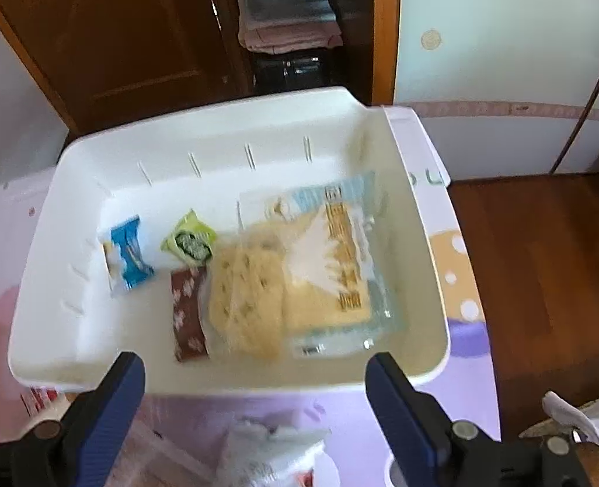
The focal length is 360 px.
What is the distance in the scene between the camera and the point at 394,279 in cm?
26.1

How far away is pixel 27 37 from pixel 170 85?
66.5cm

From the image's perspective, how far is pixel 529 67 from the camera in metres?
0.714

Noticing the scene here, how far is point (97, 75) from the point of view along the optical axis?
3.853 feet

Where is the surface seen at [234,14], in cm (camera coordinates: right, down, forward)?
(-20.1, -81.5, 106.1)

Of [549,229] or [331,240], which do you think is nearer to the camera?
[331,240]

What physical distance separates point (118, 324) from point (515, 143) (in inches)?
46.68

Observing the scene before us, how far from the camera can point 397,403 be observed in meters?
0.088

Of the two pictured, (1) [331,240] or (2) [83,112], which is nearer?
(1) [331,240]

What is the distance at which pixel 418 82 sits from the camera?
30.24 inches

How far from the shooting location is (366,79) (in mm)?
774

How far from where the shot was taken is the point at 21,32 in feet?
2.930

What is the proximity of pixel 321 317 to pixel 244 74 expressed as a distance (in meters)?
1.288

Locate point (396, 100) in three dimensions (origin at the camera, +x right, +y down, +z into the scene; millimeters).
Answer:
(248, -353, 816)

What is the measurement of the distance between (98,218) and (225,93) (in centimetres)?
117.9

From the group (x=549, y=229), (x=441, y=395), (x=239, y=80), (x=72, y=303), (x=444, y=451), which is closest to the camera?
(x=444, y=451)

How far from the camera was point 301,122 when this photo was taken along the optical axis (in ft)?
1.053

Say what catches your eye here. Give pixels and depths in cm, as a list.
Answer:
- tray [423,280]: 22.0 cm
- blurred pale packet [260,484]: 17.7 cm
